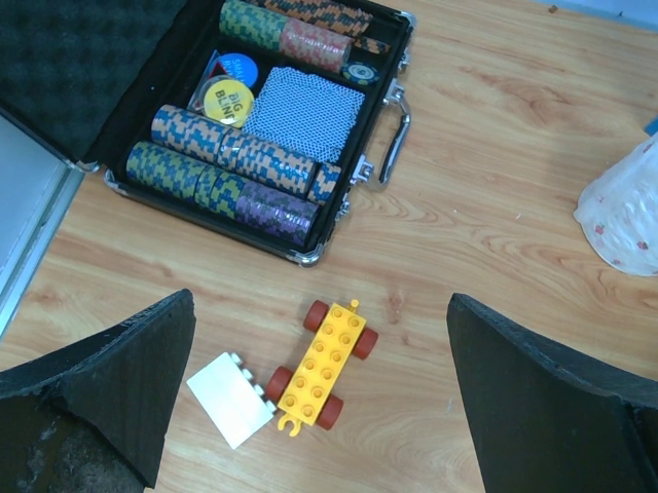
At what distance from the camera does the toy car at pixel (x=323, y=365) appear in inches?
~14.1 in.
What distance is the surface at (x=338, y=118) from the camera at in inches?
~17.2 in.
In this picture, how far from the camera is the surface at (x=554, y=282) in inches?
~16.7 in.
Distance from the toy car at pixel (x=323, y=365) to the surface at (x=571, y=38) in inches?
~19.0 in.
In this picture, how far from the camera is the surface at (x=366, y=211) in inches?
~17.2 in.
